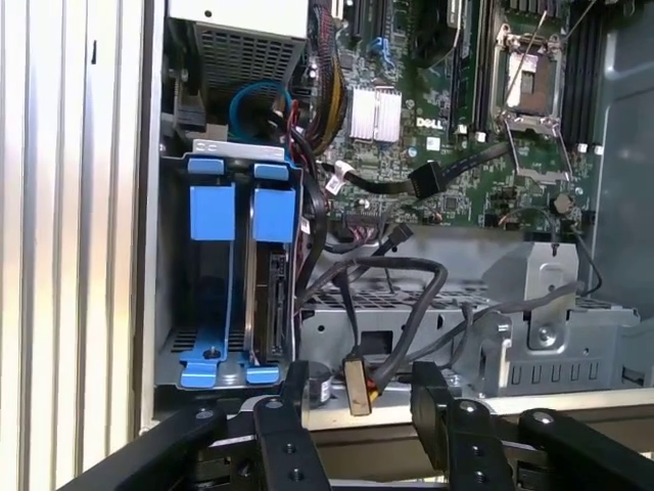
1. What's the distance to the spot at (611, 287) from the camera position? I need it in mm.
393
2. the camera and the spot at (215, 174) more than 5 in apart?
yes
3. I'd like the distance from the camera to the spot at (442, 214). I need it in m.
0.375
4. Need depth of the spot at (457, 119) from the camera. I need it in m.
0.357
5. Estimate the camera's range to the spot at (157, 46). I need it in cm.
17.2
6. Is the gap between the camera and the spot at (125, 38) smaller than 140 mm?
no
